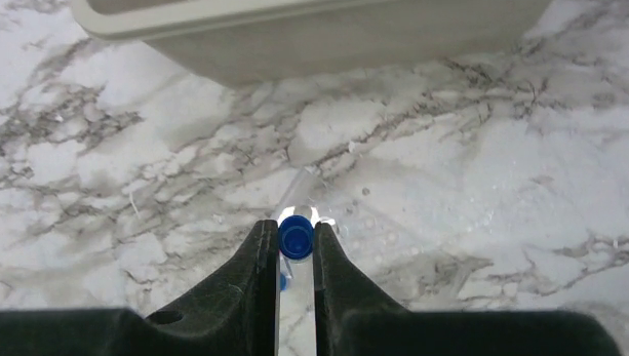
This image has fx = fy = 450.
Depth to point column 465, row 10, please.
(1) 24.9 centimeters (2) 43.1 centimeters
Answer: (1)
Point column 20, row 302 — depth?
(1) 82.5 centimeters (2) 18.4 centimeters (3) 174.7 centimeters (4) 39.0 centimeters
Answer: (4)
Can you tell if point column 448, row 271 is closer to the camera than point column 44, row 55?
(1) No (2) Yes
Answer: (2)
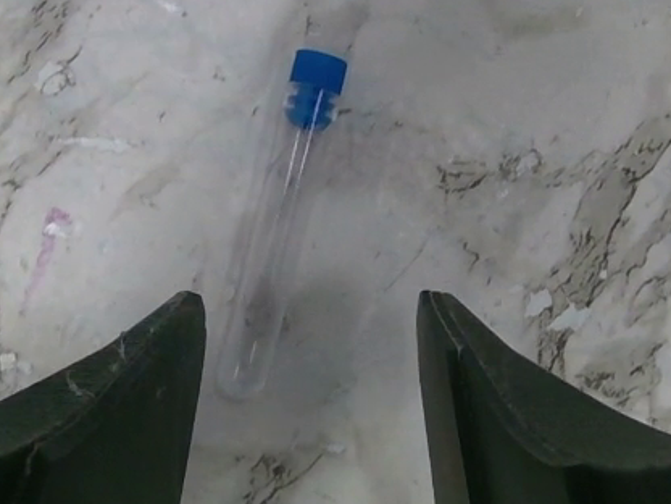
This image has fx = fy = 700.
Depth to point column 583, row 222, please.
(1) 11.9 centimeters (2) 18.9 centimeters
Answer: (2)
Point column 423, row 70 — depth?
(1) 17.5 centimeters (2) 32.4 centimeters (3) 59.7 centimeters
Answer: (1)
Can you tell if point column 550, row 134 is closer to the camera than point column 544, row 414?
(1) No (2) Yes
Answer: (1)
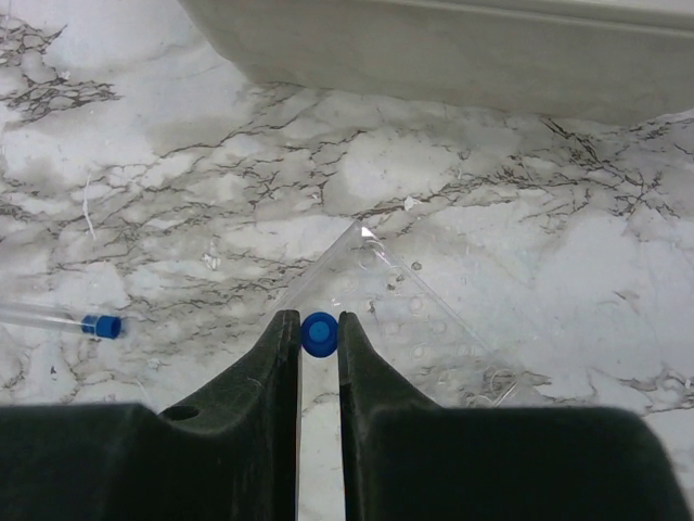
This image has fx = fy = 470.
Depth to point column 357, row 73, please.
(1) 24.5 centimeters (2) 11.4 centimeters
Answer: (1)
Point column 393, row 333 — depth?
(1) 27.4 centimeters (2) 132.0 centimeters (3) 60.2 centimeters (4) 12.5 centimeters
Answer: (1)
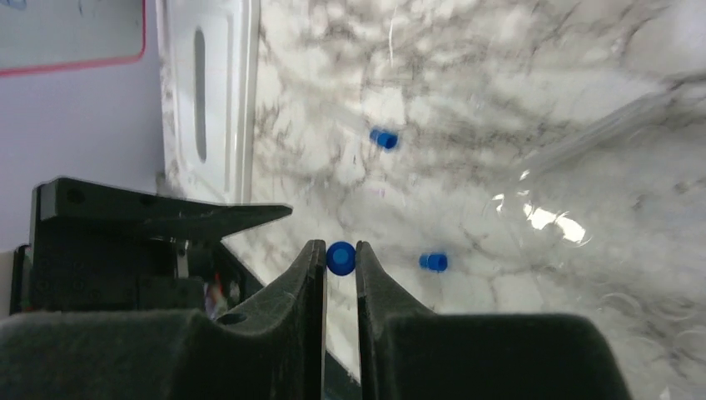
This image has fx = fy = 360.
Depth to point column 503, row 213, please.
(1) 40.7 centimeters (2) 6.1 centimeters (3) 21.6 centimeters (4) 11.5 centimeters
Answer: (3)
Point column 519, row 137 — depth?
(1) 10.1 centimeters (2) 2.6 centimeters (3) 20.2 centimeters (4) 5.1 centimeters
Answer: (3)
